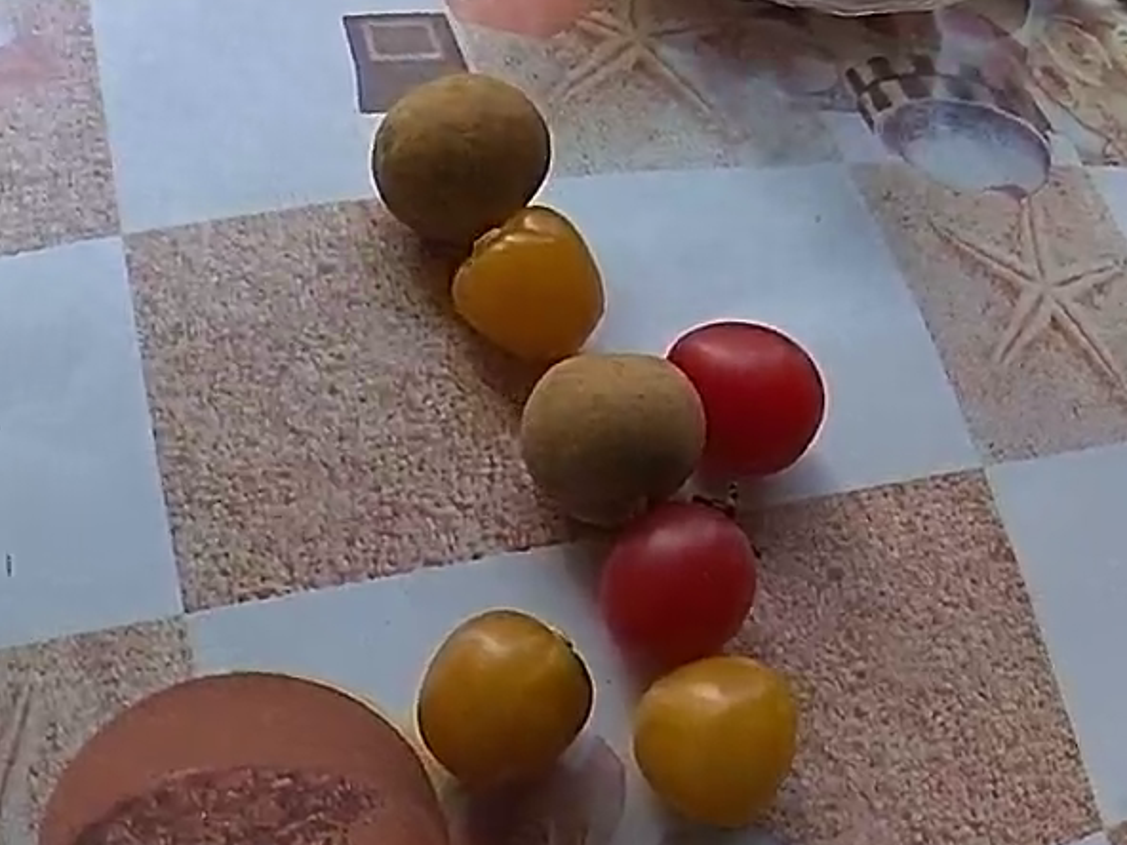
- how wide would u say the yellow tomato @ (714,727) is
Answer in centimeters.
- 2 cm
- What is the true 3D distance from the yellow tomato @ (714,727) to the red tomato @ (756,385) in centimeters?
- 5 cm
